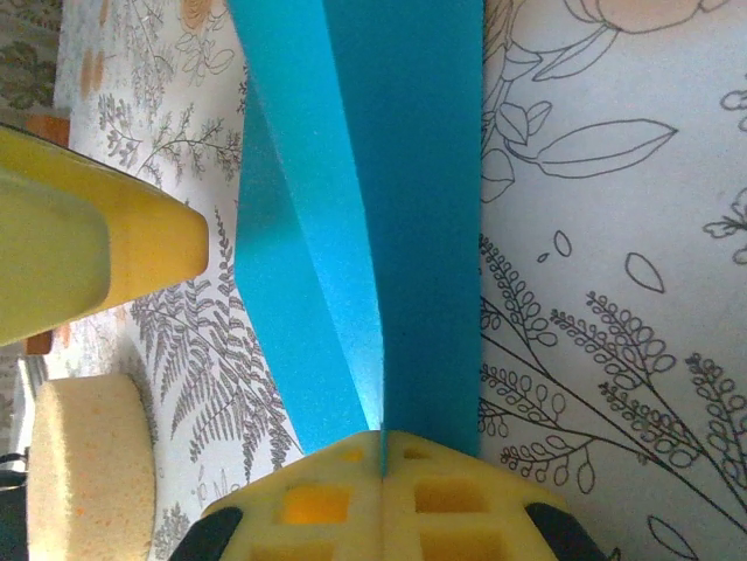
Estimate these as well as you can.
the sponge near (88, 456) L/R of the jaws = left
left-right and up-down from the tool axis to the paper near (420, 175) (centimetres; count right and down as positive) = (0.7, -5.4)
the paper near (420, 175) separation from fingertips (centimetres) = 5.6
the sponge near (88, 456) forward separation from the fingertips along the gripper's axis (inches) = 3.0
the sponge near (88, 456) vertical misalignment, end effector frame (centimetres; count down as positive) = 8.0
